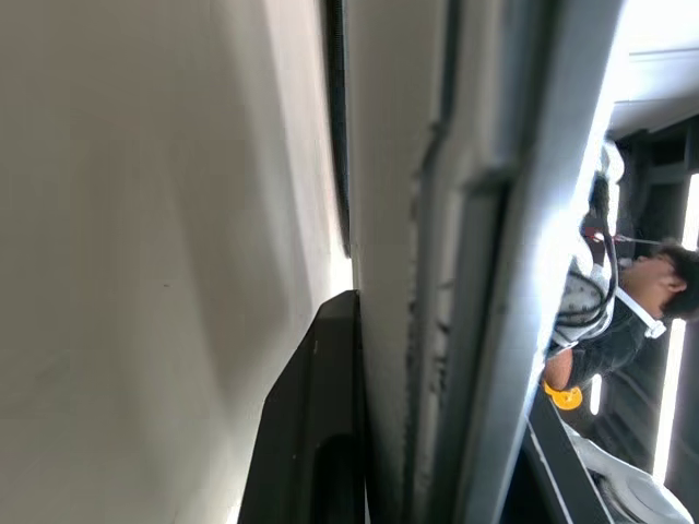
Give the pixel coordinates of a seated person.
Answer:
(617, 318)

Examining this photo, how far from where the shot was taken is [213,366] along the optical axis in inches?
3.76

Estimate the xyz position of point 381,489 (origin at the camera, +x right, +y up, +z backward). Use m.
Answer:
(0.004, -0.033, -0.061)

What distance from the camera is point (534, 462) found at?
59 millimetres

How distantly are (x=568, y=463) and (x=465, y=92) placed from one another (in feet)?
0.17

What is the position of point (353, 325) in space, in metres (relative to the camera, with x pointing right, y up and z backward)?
(0.000, -0.011, -0.072)

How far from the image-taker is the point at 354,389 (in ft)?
0.20

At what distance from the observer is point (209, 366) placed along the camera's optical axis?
0.09 m

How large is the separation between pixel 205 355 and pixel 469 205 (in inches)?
2.76

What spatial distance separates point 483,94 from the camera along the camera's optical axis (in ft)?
0.14

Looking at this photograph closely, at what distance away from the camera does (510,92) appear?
4.0 cm

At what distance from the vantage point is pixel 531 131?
0.135 ft

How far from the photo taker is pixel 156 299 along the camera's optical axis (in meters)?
0.08
